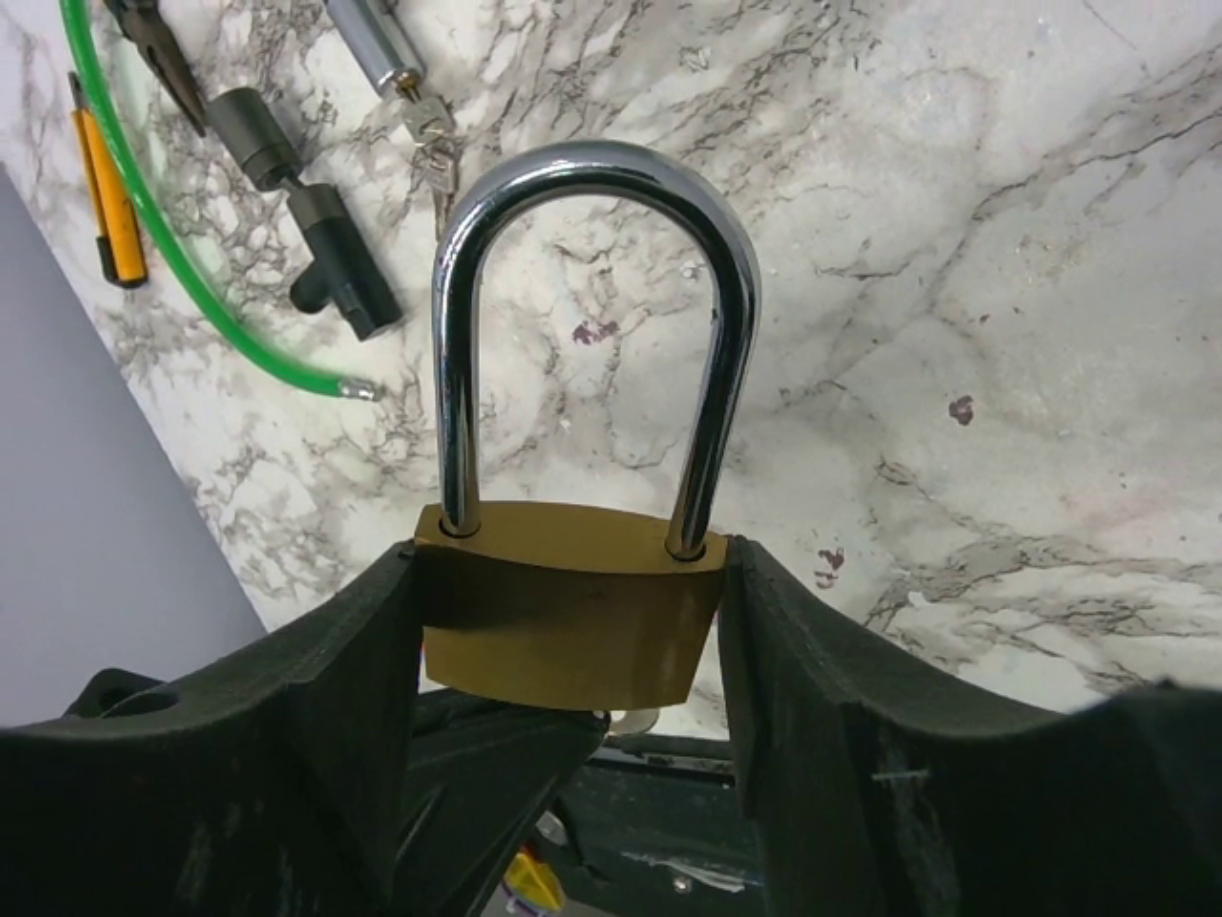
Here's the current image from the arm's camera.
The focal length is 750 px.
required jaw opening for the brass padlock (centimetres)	5
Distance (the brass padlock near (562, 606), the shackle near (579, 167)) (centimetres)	8
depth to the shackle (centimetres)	10
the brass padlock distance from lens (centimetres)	14
